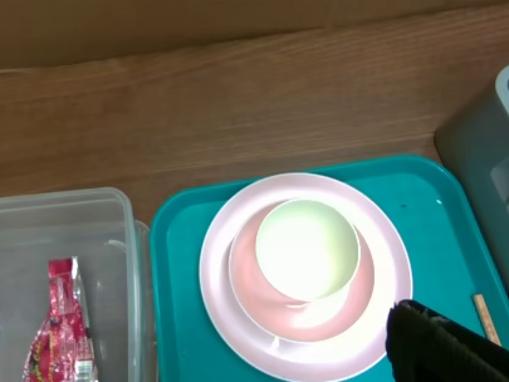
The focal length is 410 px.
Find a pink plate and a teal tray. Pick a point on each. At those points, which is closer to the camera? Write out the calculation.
Pink plate: at (326, 361), depth ≈ 33.7 cm
Teal tray: at (410, 185), depth ≈ 40.4 cm
Comparison: 33.7 < 40.4
Closer to the camera: pink plate
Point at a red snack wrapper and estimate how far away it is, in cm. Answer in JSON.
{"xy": [60, 373], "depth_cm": 35.9}
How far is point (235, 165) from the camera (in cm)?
44.1
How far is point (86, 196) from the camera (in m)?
0.338
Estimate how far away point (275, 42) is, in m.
0.495
